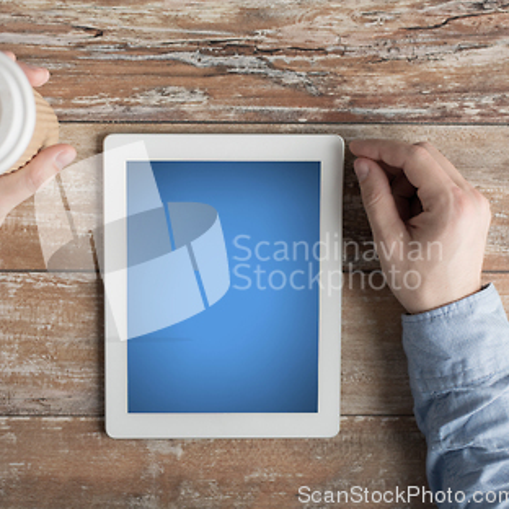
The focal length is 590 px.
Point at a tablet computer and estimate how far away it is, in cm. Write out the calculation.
Location: (222, 284)
Opposite edges: (219, 134), (222, 434)
Apparent size = √((222 - 219)² + (434 - 134)²) = 300 px
Real size ≈ 25.0 cm
Depth = focal length × real size / apparent size = 590 × 25.0 / 300 = 49.2 cm
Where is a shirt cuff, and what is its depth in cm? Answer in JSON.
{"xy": [460, 345], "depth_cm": 45.3}
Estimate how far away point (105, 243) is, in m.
0.485
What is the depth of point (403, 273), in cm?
46.0
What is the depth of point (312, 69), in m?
0.485
